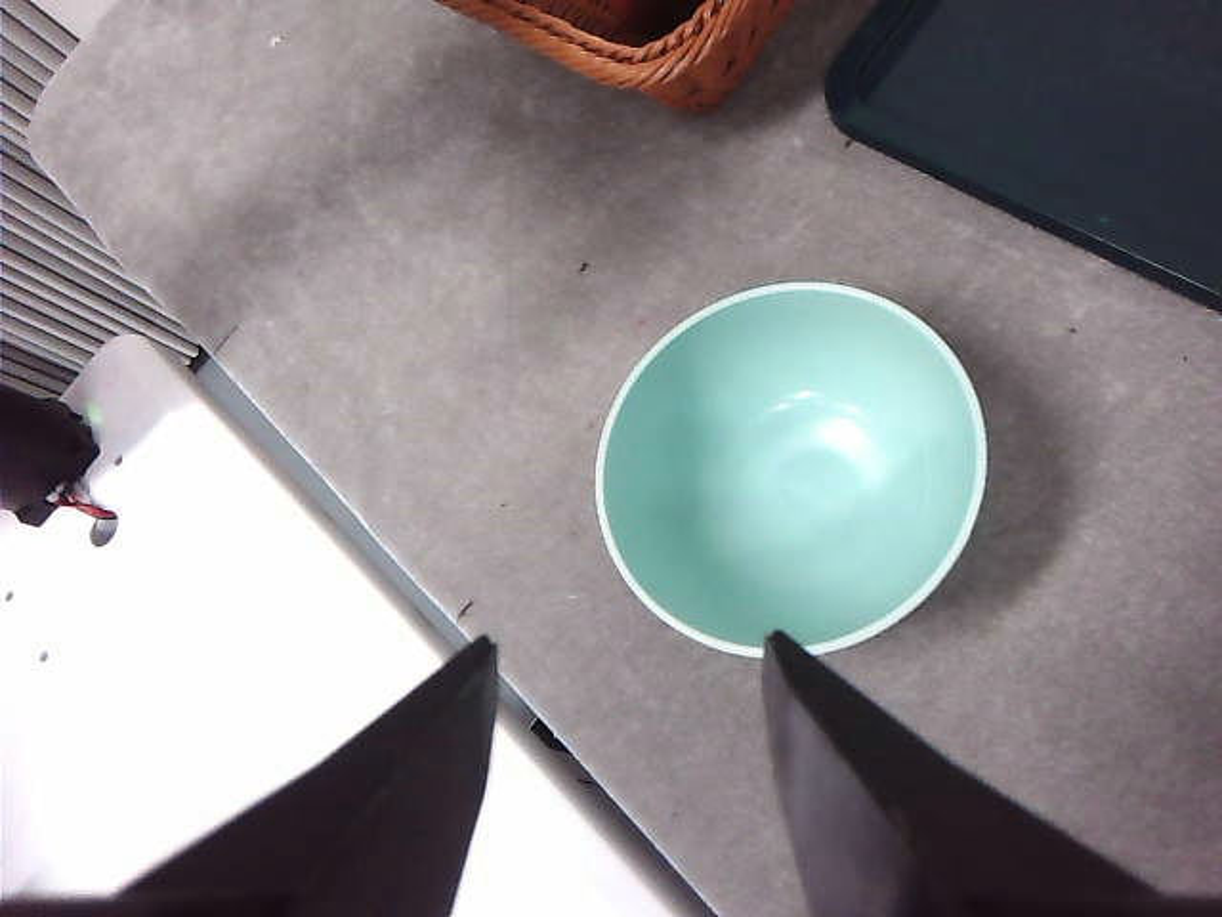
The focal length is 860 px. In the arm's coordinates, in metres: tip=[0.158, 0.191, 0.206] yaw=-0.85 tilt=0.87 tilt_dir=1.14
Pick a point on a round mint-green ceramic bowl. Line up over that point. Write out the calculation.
Round mint-green ceramic bowl: pixel (793, 465)
Going straight down, the gripper lands at: (873, 754)
Gap right in the image: about -0.017 m
Gap up in the image: about 0.100 m
Image right, in the arm's axes = (cos(yaw), sin(yaw)) = (cos(-0.85), sin(-0.85)) = (0.660, -0.751)
Image up, in the arm's axes = (-sin(yaw), cos(yaw)) = (0.751, 0.660)
Move = gap right * image right + gap up * image up = -0.017 * (0.660, -0.751) + 0.100 * (0.751, 0.660) = (0.064, 0.079) m
Target = tip + move = (0.158, 0.191) + (0.064, 0.079) = (0.222, 0.270) m
Length of the move = sqrt(0.064^2 + 0.079^2) = 0.102 m
Already lined up (within 0.02 m)? 0.102 >= 0.02, so no
